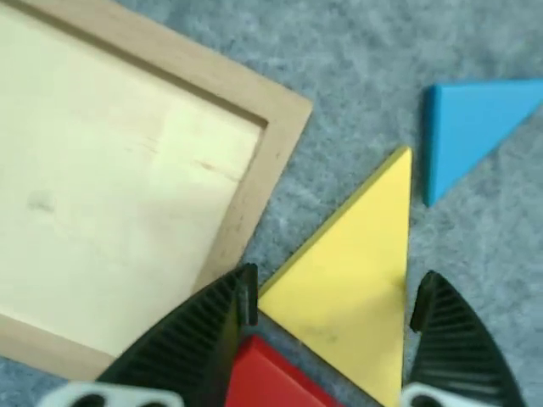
[request] Need depth of the wooden tray at (280, 127) from the camera. (in millimeters) A rough figure will do. Format: JSON
[reply] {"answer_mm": 104}
[request] what is distance of the yellow triangle at (361, 246) to the camera
(in millimeters) A rough figure will do. Format: JSON
[reply] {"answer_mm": 116}
[request] What's the camera depth reading for the spot at pixel (301, 240)? (in millimeters) A rough figure will do. Format: JSON
[reply] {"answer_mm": 124}
[request] What's the 3D distance the spot at pixel (40, 125) to the yellow triangle at (361, 246)? (in millimeters) A rough figure will do. Format: JSON
[reply] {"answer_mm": 100}
[request] Camera-to-spot at pixel (48, 334) range? (in millimeters) A rough figure will do. Format: JSON
[reply] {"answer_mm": 132}
